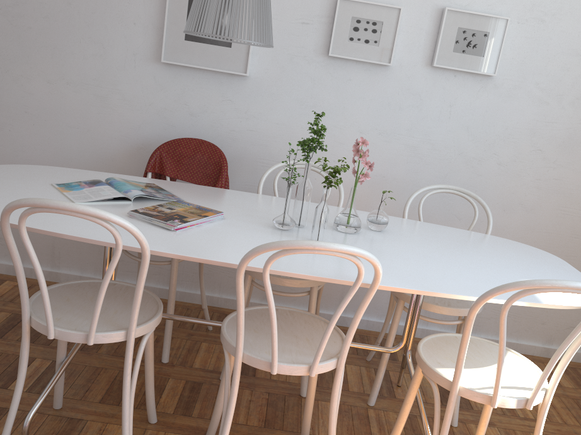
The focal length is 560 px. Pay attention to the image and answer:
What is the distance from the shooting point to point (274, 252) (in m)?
1.70

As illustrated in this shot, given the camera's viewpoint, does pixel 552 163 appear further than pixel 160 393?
Yes

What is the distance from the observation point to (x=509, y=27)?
2.70 meters

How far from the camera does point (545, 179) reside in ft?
9.45

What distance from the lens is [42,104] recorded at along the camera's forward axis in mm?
2867

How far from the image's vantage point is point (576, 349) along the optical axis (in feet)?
5.22

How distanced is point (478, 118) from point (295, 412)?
5.53ft

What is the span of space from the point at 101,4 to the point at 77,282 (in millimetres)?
1530

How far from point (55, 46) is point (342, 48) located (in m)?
1.42

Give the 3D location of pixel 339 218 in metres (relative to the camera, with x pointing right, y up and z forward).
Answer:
(0.18, 0.00, 2.05)

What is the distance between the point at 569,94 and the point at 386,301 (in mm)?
1407

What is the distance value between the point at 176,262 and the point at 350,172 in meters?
1.04

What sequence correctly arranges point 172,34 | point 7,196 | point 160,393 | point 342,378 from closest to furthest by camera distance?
point 342,378
point 7,196
point 160,393
point 172,34

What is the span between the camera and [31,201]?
137 cm

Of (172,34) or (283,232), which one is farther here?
(172,34)

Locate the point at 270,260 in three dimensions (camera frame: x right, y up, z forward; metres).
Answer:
(-0.05, -0.11, 1.41)

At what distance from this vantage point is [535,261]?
6.78ft

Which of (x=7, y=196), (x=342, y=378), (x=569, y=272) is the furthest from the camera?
(x=569, y=272)

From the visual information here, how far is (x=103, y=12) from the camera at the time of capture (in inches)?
108

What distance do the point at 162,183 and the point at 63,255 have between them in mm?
1054

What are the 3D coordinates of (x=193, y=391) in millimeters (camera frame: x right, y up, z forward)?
(-395, -710, 2278)

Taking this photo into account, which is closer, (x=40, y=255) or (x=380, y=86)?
(x=380, y=86)

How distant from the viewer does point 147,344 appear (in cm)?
189
